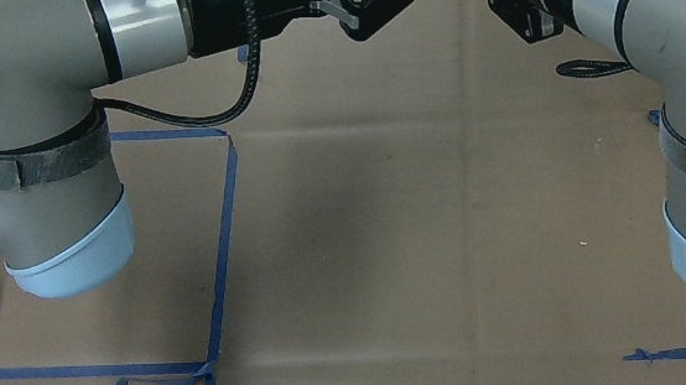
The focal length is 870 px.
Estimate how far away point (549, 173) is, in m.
0.860
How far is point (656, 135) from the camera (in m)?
0.867
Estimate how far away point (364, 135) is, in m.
0.883
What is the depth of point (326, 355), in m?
0.797
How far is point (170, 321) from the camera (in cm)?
81.8
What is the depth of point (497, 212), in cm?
84.0
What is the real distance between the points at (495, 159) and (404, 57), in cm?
15.2
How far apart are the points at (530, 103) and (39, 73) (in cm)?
52.8
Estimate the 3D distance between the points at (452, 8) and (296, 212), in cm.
27.8
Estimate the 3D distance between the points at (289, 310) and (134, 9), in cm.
41.8
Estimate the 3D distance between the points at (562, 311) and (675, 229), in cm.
33.1
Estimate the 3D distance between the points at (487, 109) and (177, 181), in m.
0.322
